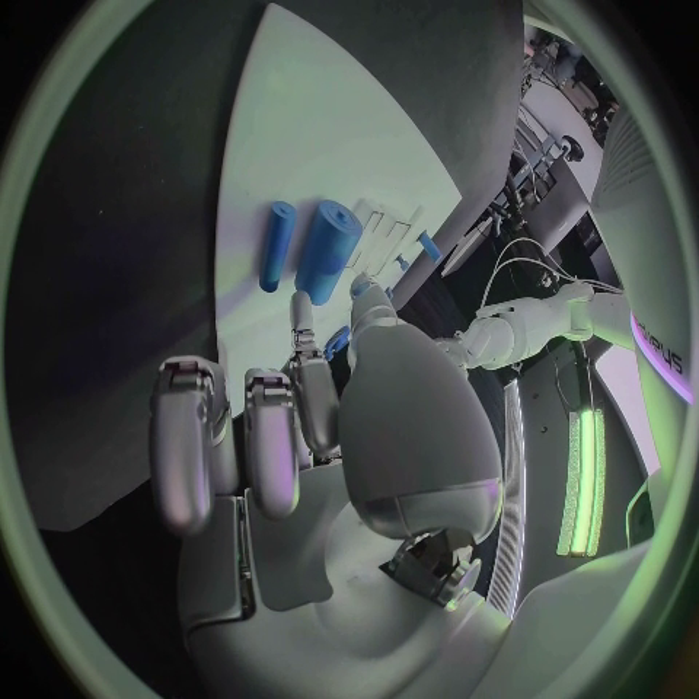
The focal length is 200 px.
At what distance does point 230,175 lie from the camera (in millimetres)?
67

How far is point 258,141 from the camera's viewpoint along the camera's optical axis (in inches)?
2.50

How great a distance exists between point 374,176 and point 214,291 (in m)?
0.135

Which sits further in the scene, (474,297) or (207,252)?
(474,297)

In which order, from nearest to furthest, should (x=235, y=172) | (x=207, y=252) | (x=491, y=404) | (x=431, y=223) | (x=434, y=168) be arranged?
1. (x=235, y=172)
2. (x=207, y=252)
3. (x=434, y=168)
4. (x=431, y=223)
5. (x=491, y=404)

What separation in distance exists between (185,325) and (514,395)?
3619 millimetres

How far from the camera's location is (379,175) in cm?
13.1

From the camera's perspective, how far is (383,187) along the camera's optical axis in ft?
0.477

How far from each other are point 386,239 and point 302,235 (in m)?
0.092

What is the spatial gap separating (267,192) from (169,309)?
0.082 meters

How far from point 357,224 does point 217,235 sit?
3.37 inches

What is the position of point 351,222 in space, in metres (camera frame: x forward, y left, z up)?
(0.118, -0.005, 0.067)

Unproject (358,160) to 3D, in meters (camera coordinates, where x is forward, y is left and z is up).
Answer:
(0.109, -0.010, 0.101)

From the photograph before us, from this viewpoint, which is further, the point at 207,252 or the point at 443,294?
the point at 443,294

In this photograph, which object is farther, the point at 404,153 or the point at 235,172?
the point at 404,153

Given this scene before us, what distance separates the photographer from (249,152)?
0.065m

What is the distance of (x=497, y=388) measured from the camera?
243.5 centimetres

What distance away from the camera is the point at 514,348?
0.323 meters

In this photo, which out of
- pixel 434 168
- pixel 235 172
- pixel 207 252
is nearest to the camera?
pixel 235 172

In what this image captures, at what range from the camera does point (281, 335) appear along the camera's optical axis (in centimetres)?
22.1

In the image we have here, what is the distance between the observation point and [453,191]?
24.5cm

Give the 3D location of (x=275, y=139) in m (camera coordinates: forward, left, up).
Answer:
(0.068, 0.031, 0.078)

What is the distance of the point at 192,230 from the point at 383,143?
5.06 inches
